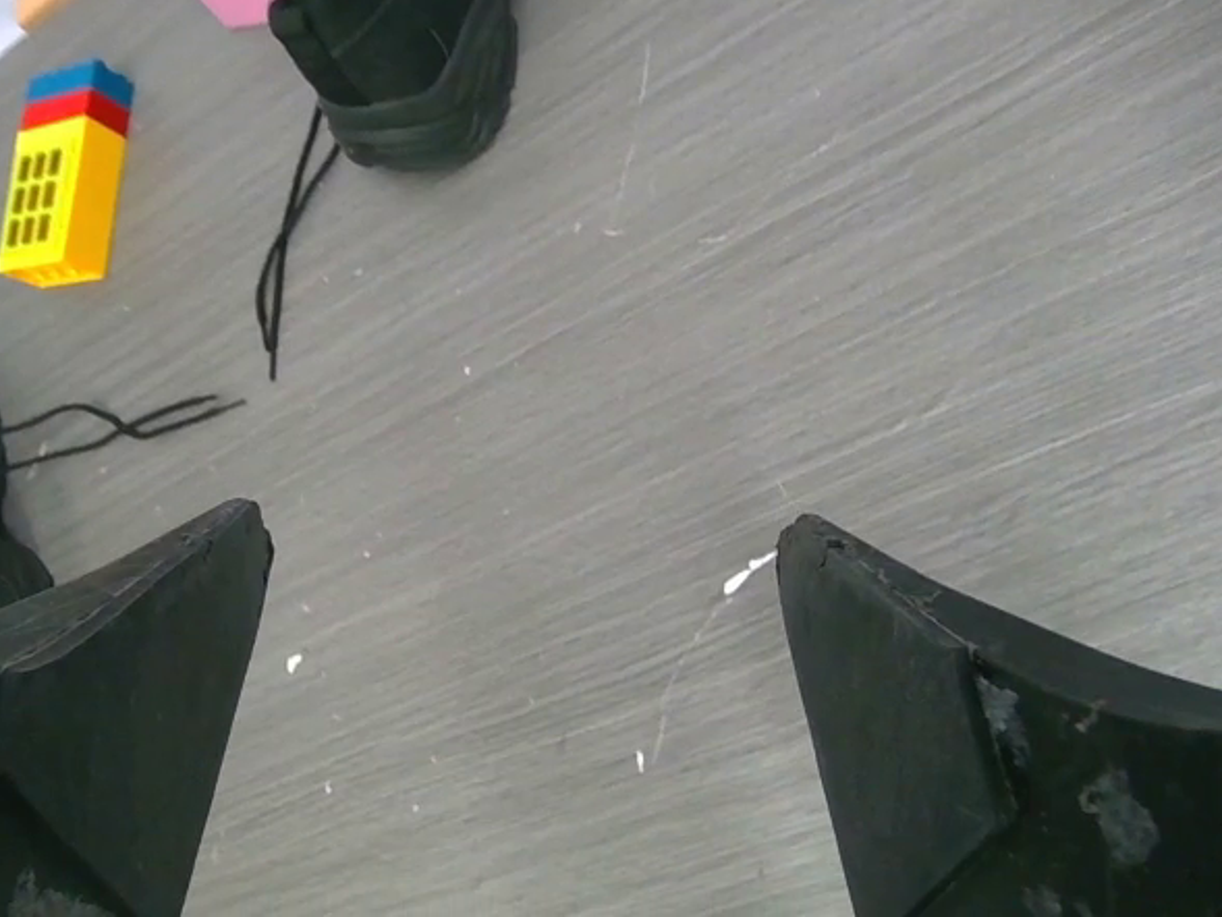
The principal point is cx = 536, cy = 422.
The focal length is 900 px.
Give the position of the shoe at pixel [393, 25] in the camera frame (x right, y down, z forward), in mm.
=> -63, -174, 393
